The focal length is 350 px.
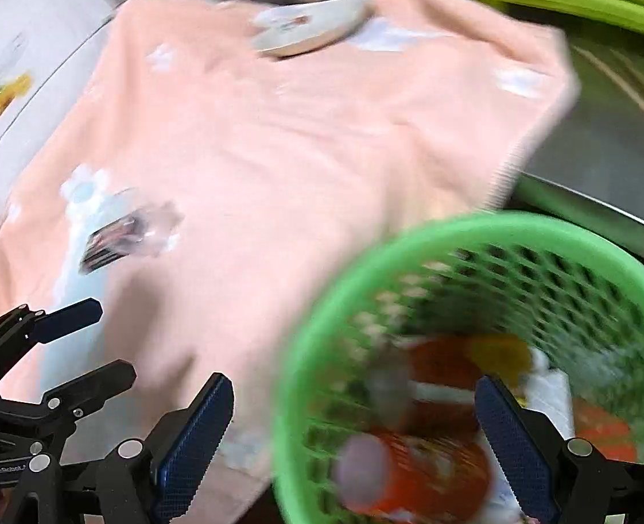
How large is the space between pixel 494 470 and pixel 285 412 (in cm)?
17.5

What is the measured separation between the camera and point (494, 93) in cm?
21.8

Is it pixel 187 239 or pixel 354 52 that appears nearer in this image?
pixel 187 239

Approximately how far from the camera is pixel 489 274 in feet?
0.828

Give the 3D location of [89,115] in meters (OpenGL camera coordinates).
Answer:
(-0.395, 0.249, -0.462)

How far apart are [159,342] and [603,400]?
376mm

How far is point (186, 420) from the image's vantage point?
0.276ft

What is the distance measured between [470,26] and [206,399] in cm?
37.0

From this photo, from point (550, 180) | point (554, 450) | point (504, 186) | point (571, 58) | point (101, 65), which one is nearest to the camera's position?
point (554, 450)

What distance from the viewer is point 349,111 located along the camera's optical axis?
0.847 feet

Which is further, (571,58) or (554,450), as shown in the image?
(571,58)

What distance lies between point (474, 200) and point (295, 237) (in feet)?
0.408

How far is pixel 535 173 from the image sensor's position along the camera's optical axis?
0.619 feet

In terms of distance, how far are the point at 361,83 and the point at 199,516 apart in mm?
410

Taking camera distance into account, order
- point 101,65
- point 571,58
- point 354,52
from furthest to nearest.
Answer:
point 101,65, point 354,52, point 571,58

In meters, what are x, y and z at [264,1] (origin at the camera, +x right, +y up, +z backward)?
(-0.129, 0.534, -0.573)

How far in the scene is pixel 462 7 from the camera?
10.33 inches

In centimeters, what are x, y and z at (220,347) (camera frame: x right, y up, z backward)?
(-6.7, -5.5, -21.8)

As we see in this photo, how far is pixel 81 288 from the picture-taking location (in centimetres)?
37.6

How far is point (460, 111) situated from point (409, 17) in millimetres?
252

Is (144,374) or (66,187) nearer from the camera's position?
(144,374)

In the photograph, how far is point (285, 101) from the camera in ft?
1.126

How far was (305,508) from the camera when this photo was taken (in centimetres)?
17.5
